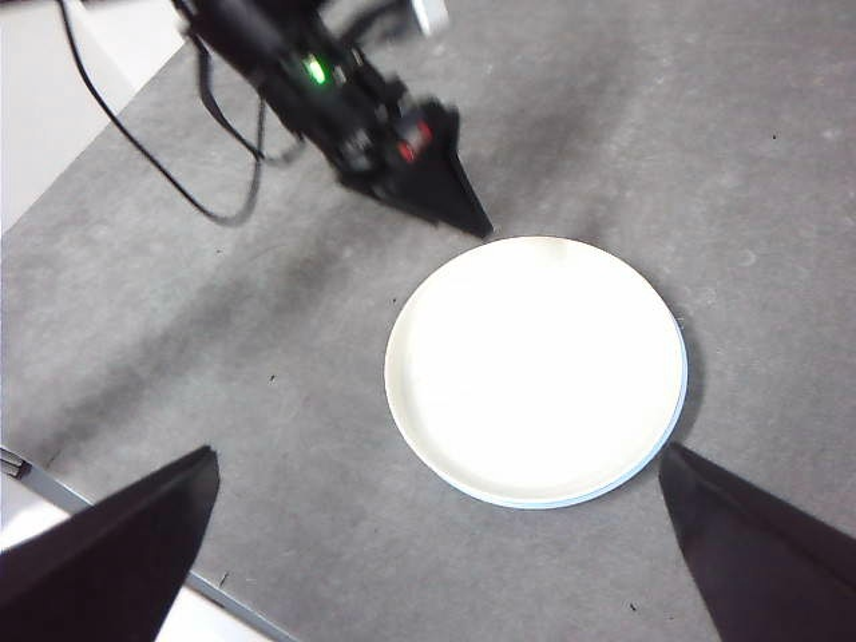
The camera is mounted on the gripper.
Operator: Is the tool tip left of the white plate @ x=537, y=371?
(A) Yes
(B) No
Robot: A
